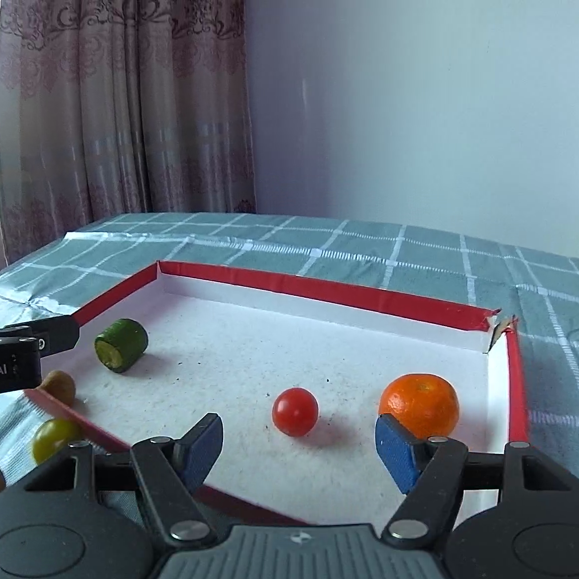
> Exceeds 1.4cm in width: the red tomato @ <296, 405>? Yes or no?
Yes.
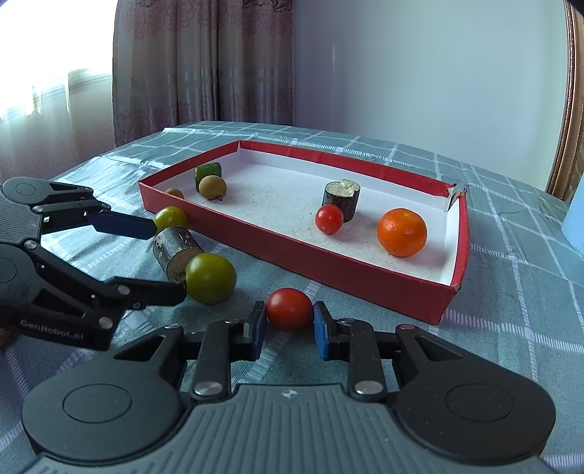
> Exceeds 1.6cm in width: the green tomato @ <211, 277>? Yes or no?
Yes.
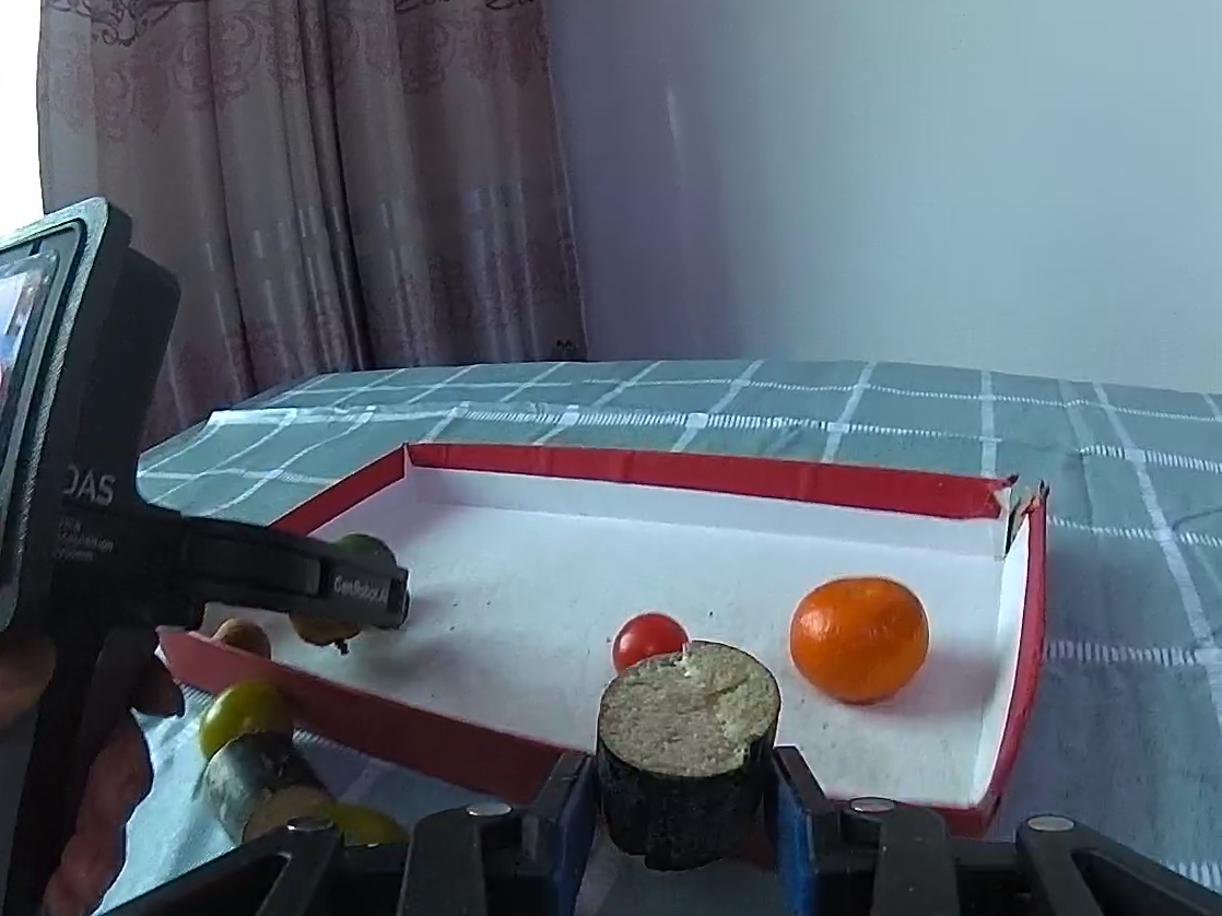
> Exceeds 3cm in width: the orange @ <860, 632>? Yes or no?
Yes.
